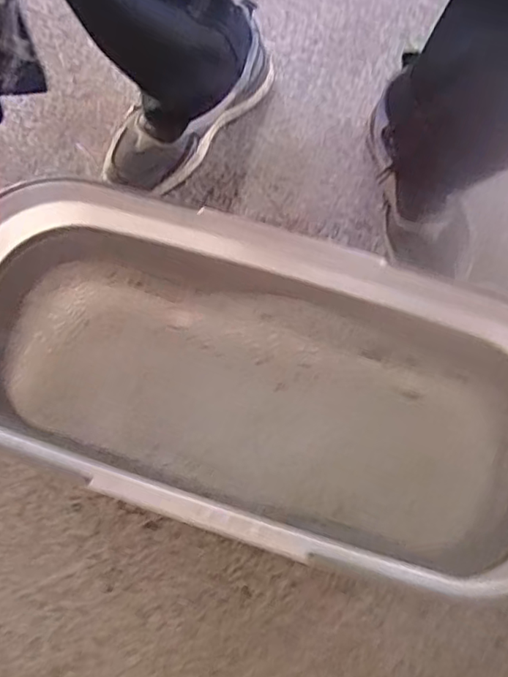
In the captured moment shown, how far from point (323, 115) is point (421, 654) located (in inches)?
26.65

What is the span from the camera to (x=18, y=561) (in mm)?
555

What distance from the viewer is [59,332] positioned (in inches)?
22.80

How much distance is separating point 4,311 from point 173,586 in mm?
315

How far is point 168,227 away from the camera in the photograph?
545 mm

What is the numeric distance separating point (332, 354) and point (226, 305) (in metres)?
0.116

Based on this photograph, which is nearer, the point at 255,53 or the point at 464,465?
the point at 464,465

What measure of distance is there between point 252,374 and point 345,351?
0.094 meters

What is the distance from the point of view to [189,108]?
0.684 meters

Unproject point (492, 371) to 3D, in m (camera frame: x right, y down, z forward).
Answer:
(0.228, 0.033, 0.553)

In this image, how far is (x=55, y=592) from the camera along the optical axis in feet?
1.784

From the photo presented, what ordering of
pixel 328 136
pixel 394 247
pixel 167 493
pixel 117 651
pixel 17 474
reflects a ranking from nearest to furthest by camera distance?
1. pixel 167 493
2. pixel 117 651
3. pixel 17 474
4. pixel 394 247
5. pixel 328 136

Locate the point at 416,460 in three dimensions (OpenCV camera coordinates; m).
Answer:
(0.152, 0.115, 0.534)

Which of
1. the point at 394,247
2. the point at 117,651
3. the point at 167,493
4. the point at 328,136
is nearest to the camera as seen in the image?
the point at 167,493

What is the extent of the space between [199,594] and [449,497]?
25.6cm

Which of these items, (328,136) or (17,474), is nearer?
(17,474)

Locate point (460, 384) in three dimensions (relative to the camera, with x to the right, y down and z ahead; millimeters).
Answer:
(198, 46, 554)

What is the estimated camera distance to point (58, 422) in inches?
21.88

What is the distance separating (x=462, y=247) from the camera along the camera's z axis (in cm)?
68.9

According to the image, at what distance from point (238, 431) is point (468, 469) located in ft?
0.707

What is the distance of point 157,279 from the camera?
596 mm

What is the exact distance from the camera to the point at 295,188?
2.498 ft

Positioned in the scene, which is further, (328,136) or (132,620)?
(328,136)
